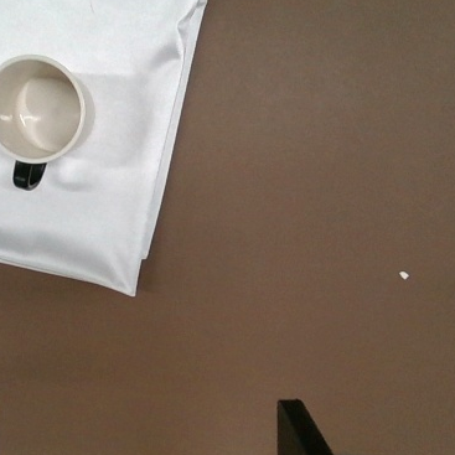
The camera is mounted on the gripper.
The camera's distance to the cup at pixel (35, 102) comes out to 51 centimetres.
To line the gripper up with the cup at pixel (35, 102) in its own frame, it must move 16 centimetres up.
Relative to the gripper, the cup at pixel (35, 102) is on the left.
